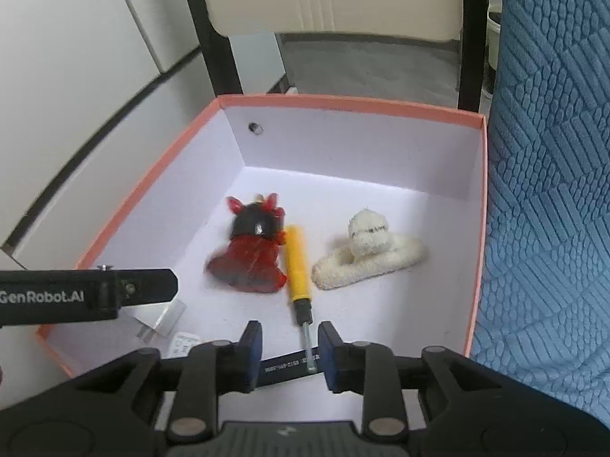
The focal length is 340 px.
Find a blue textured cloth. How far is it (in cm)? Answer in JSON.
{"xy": [562, 317], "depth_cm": 23.9}
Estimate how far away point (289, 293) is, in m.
0.331
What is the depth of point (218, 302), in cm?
34.5
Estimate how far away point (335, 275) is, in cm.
30.8
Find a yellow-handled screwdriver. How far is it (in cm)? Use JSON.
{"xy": [294, 235], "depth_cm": 34.1}
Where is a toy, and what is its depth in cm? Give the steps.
Location: (246, 265)
Edges: (244, 205), (247, 291)
Size in pixels = √((247 - 244)² + (291 - 205)²) = 86 px
Actual size ≈ 8.8 cm
Distance from the camera = focal length × actual size / size in pixels = 340 × 8.8 / 86 = 34.8 cm
